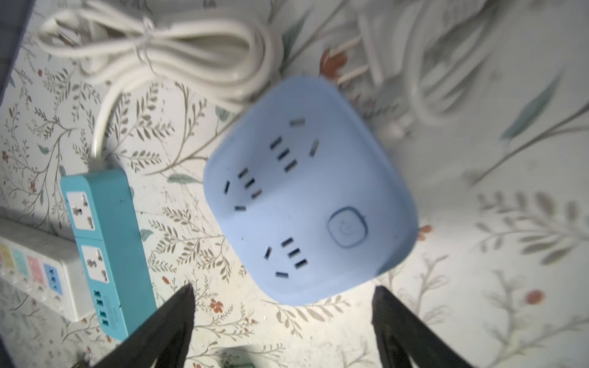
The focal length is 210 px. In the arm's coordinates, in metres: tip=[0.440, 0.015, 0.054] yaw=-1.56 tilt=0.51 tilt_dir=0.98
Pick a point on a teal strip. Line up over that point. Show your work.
Teal strip: at (105, 242)
Spot straight below the gripper: (296, 272)
Offset right in the picture ≈ -0.179 m
Offset up in the picture ≈ -0.019 m (measured in the arm's xy plane; from this camera angle, the point appears above the landing spot)
Picture right, in the arm's axes = (cos(yaw), sin(yaw)) = (cos(-1.56), sin(-1.56)) = (0.011, -1.000)
Picture up, in the arm's axes = (-sin(yaw), cos(yaw)) = (1.000, 0.011)
Move = offset right × picture right + offset up × picture up = -0.179 × (0.011, -1.000) + (-0.019) × (1.000, 0.011) = (-0.021, 0.179) m
New position = tip + move = (0.440, 0.015) + (-0.021, 0.179) = (0.419, 0.194) m
Distance to move = √((-0.021)² + 0.179²) = 0.180 m
Lined up before moving (within 0.02 m)? 0.180 ≥ 0.02, so no
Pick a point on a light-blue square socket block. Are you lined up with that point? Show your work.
Light-blue square socket block: at (312, 204)
Spot straight below the gripper: (296, 272)
Offset right in the picture ≈ 0.008 m
Offset up in the picture ≈ 0.037 m
Picture right, in the arm's axes = (cos(yaw), sin(yaw)) = (cos(-1.56), sin(-1.56)) = (0.011, -1.000)
Picture up, in the arm's axes = (-sin(yaw), cos(yaw)) = (1.000, 0.011)
Move = offset right × picture right + offset up × picture up = 0.008 × (0.011, -1.000) + 0.037 × (1.000, 0.011) = (0.037, -0.008) m
New position = tip + move = (0.440, 0.015) + (0.037, -0.008) = (0.477, 0.007) m
Distance to move = √(0.037² + (-0.008)²) = 0.038 m
Lined up (within 0.02 m)? 0.038 ≥ 0.02, so no
